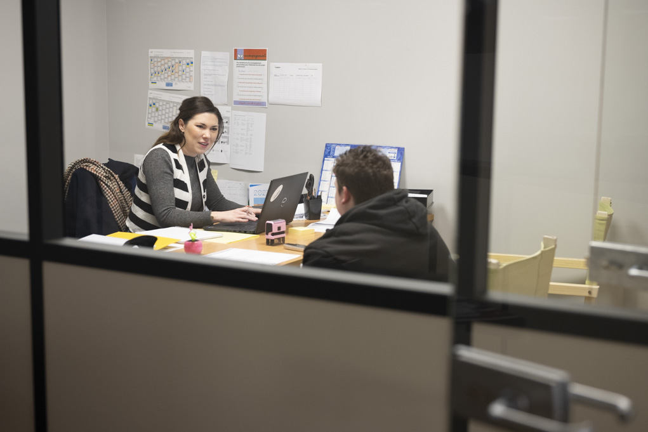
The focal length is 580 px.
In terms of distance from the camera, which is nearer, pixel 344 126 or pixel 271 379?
pixel 271 379

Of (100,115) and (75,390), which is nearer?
(75,390)

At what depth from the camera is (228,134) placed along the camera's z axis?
3980mm

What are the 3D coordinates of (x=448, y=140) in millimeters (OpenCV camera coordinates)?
(707, -429, 3273)

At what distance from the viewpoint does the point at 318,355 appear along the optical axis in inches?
48.6

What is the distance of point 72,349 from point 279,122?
257cm

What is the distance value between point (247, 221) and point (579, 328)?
2.00 metres

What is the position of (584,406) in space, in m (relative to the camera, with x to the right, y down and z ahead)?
(0.45, 0.33, 0.99)

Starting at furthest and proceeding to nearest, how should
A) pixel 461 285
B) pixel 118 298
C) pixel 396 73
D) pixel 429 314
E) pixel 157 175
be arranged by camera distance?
1. pixel 396 73
2. pixel 157 175
3. pixel 118 298
4. pixel 429 314
5. pixel 461 285

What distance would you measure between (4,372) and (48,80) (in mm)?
825

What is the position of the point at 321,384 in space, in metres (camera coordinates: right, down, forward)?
(-0.01, 0.36, 1.24)

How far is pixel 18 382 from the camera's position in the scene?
1.60 m

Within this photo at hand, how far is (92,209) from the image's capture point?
2539 millimetres

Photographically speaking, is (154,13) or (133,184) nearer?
(133,184)

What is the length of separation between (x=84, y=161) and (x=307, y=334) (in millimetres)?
1783

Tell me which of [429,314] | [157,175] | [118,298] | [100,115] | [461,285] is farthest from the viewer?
[100,115]

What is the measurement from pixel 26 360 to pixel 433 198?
1.68m

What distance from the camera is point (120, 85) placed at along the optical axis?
4.23 meters

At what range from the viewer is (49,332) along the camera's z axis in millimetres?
1524

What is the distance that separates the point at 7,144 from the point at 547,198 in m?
1.47

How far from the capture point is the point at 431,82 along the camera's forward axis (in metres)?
3.44

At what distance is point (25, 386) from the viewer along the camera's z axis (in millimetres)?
1593

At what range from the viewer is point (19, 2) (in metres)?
1.49
